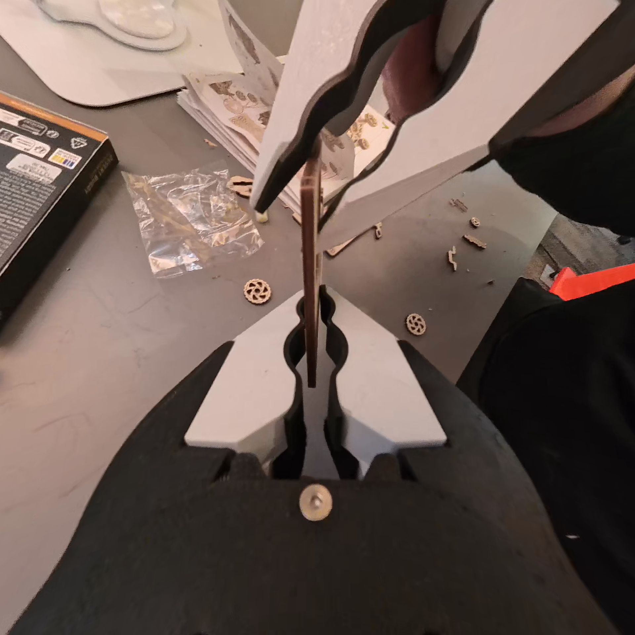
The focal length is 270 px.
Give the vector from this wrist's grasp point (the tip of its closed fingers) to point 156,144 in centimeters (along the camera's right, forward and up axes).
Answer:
(-14.1, 8.1, 13.6)

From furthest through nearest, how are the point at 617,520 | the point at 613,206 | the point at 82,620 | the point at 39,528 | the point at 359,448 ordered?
1. the point at 613,206
2. the point at 617,520
3. the point at 39,528
4. the point at 359,448
5. the point at 82,620

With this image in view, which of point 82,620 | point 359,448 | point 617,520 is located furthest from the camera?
point 617,520

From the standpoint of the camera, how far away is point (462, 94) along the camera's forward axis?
7.4cm

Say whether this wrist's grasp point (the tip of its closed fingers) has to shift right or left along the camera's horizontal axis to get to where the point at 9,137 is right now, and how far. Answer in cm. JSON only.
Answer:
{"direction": "left", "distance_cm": 19.9}

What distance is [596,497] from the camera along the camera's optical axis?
0.176 m

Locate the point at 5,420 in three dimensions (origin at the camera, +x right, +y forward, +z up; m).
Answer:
(-0.172, 0.147, -0.057)

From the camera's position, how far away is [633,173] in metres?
0.198

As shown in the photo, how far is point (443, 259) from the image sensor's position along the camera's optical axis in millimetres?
302

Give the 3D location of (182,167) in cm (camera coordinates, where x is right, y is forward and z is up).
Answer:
(-11.8, 23.3, 13.1)

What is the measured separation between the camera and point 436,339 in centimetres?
26.3

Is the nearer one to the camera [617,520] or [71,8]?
[617,520]

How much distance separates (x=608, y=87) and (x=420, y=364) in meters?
0.193

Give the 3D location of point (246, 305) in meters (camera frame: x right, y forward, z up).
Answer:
(-0.056, 0.212, 0.010)

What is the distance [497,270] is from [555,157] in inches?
5.82

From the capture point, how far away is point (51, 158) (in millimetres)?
176

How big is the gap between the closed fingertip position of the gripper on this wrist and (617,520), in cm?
23.7

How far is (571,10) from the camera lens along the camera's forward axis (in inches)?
2.66

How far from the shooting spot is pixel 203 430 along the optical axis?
2.59 inches

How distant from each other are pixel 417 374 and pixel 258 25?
46.6cm

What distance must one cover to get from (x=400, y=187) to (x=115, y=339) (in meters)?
0.193

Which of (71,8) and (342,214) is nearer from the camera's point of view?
(342,214)

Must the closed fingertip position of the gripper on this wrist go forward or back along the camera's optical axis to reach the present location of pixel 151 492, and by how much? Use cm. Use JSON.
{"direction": "back", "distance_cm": 9.8}

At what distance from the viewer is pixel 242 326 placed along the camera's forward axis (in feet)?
0.675

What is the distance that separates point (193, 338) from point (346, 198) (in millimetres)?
156

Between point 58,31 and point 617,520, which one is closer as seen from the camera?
point 617,520

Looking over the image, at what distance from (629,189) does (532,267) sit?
5.443ft
